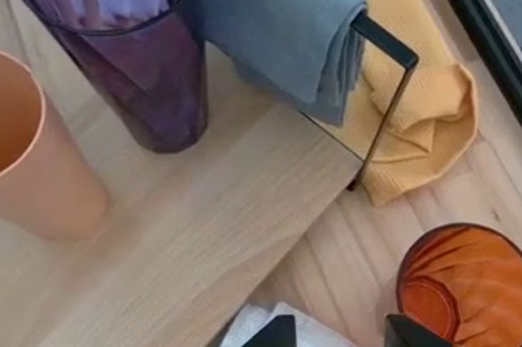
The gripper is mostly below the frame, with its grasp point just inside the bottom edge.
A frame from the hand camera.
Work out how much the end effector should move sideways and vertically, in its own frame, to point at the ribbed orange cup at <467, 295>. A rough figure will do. 12 cm right / 12 cm down
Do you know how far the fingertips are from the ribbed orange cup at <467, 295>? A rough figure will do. Roughly 31 cm
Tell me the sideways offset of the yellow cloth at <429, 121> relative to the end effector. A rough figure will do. 10 cm right
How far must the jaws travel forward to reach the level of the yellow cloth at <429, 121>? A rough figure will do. Roughly 35 cm
